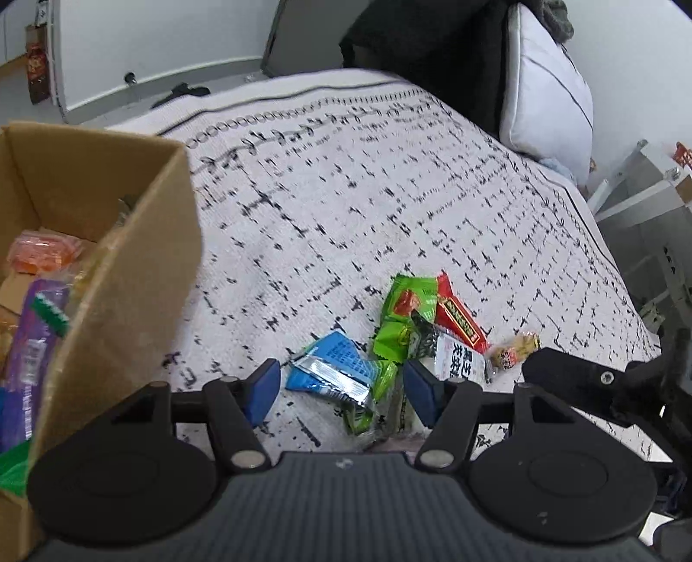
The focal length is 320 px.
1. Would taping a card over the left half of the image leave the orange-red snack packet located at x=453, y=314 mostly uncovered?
yes
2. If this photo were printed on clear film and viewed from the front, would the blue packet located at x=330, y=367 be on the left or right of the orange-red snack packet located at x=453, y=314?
left
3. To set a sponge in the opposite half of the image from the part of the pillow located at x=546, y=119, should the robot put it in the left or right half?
left
